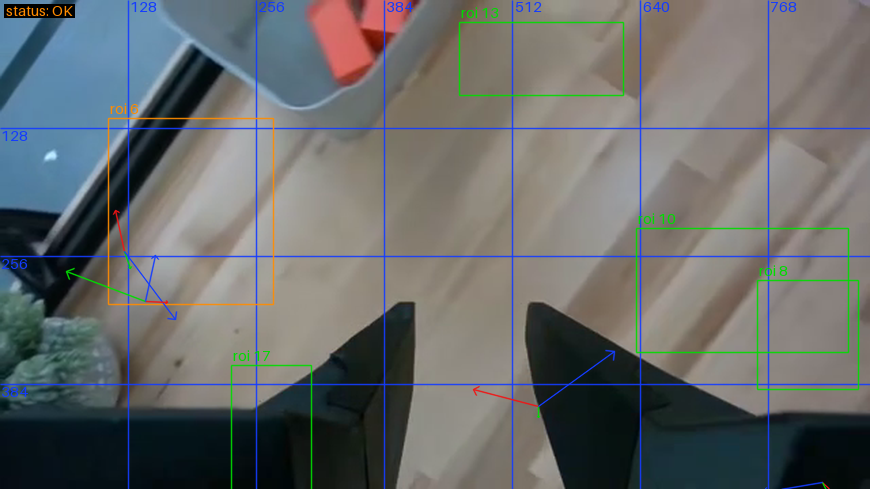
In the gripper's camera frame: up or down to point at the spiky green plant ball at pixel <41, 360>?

Shift down.

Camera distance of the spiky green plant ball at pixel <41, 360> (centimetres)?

It's roughly 24.1 cm from the lens.

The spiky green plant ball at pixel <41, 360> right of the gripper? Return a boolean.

false

